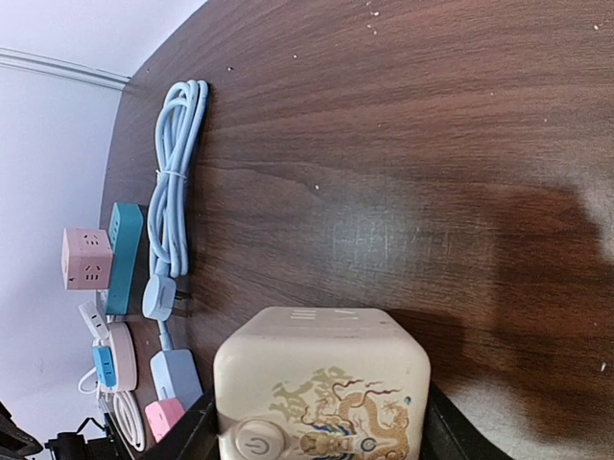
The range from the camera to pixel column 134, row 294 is 0.368 metres.
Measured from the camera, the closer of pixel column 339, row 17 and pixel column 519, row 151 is pixel column 519, row 151.
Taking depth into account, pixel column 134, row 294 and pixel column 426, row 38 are 0.407 metres apart.
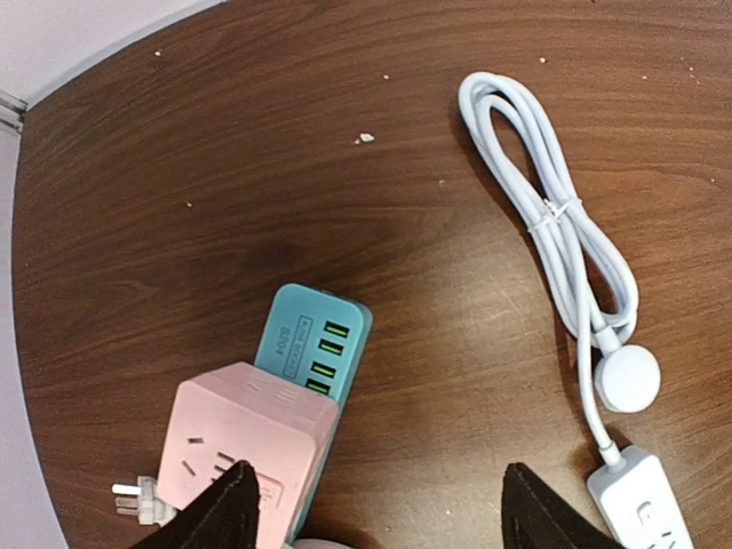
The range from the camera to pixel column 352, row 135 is 0.230 metres.
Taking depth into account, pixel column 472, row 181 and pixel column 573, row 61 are 0.128 metres apart.
